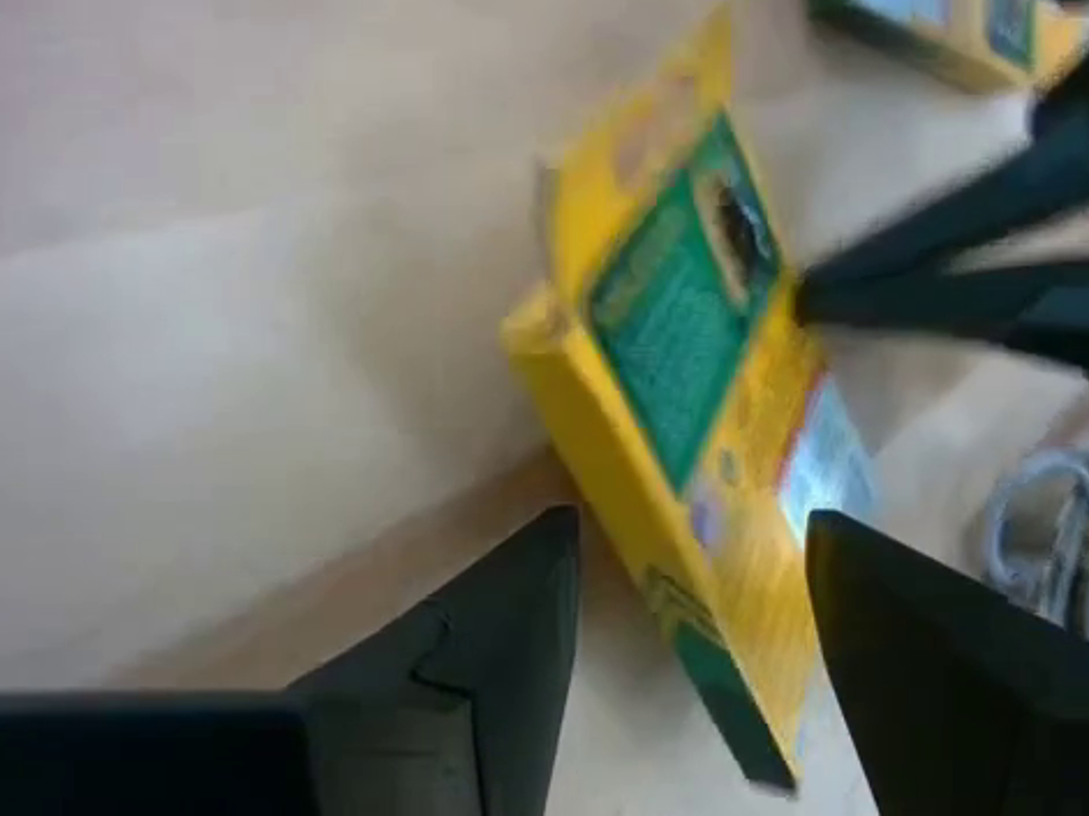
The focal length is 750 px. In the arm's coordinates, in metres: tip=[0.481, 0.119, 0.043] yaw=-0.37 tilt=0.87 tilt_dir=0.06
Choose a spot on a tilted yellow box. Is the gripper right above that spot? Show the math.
Tilted yellow box: at (694, 447)
Going straight down, the gripper lands at: (695, 537)
Offset right in the picture ≈ -0.002 m
Offset up in the picture ≈ 0.014 m
Picture right, in the arm's axes = (cos(yaw), sin(yaw)) = (cos(-0.37), sin(-0.37)) = (0.932, -0.362)
Picture up, in the arm's axes = (-sin(yaw), cos(yaw)) = (0.362, 0.932)
Move = offset right · picture right + offset up · picture up = -0.002 · (0.932, -0.362) + 0.014 · (0.362, 0.932) = (0.003, 0.014) m
New position = tip + move = (0.481, 0.119) + (0.003, 0.014) = (0.484, 0.133) m
Length of the move = √(0.003² + 0.014²) = 0.014 m
Lined up (within 0.02 m)? 0.014 < 0.02, so yes
